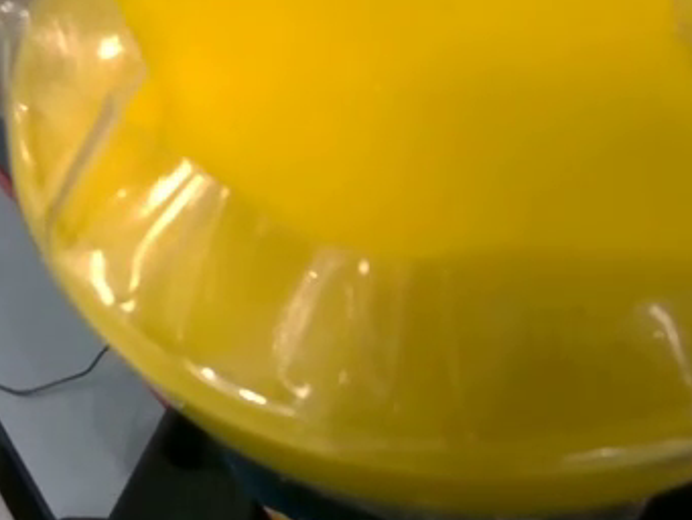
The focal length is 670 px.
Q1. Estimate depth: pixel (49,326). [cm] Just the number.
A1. 134.6

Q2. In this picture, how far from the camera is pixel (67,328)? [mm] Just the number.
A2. 1342

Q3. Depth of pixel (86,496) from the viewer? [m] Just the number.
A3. 1.145

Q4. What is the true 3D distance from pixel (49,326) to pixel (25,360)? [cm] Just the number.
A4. 8.3

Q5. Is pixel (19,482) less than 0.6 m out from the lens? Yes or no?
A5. Yes.

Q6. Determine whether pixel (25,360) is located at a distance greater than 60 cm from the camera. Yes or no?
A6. Yes.

